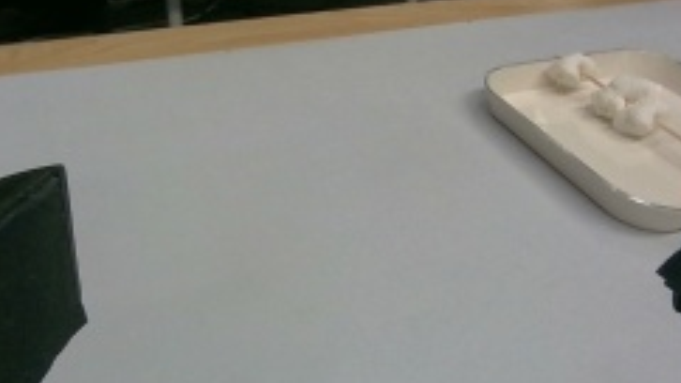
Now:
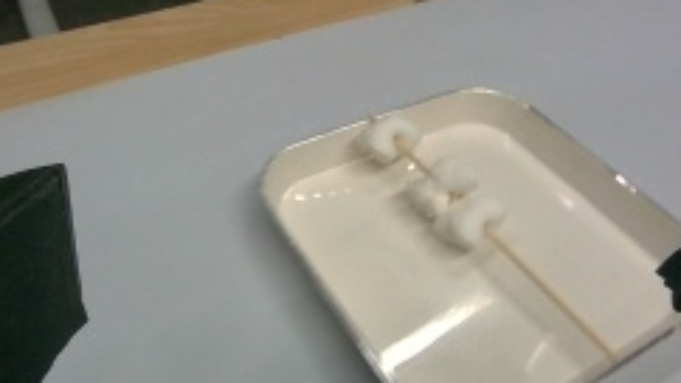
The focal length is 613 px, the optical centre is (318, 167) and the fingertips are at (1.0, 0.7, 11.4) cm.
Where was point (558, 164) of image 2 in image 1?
out of view
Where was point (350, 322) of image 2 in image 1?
[575, 157]
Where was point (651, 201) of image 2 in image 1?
out of view
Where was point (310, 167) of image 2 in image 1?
[515, 86]
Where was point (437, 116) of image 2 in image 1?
[606, 68]
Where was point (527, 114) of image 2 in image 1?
[676, 66]
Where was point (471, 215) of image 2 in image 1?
[645, 109]
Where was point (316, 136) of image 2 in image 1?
[518, 66]
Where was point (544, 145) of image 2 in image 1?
out of view
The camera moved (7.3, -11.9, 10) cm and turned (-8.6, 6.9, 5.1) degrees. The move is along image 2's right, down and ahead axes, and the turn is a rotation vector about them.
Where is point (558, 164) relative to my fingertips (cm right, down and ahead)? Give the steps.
Match in image 1: out of view, so can't triangulate
Depth by eye: about 29.7 cm
Right of the camera = (x - centre x) * depth / focal length = (558 - 318) * 29.7 / 613 = 11.6 cm
Down from the camera = (y - centre y) * depth / focal length = (164 - 167) * 29.7 / 613 = -0.1 cm
Offset = (right, down, depth) - fingertips = (11.6, -0.1, 29.7) - (1.0, 0.7, 11.4) = (10.6, -0.8, 18.3) cm
If I closed now, would that point be between the fingertips? no
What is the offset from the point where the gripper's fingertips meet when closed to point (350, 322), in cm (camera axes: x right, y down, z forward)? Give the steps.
Match in image 1: (575, 157)
Lens distortion: small
Corrected for the turn = (575, 157) rotated by (8.6, -6.9, -5.1) degrees = (489, 47)
Parallax in y = 47 - 322 = -275 px
Pixels from centre = 47 - 167 = -120 px
Depth = (focal length * move down - pixels from centre * move ahead) / parallax = (613 * (-11.9) - (-120) * 10) / (-275) = (-7294.7 - (-1200)) / (-275) = -6094.7 / (-275) = 22.2 cm
Right of the camera = (x - centre x) * depth / focal length = (350 - 318) * 22.2 / 613 = 1.2 cm
Down from the camera = (y - centre y) * depth / focal length = (322 - 167) * 22.2 / 613 = 5.6 cm
Offset = (right, down, depth) - fingertips = (1.2, 5.6, 22.2) - (1.0, 0.7, 11.4) = (0.2, 4.9, 10.8) cm
If I closed now, would that point be between the fingertips? no
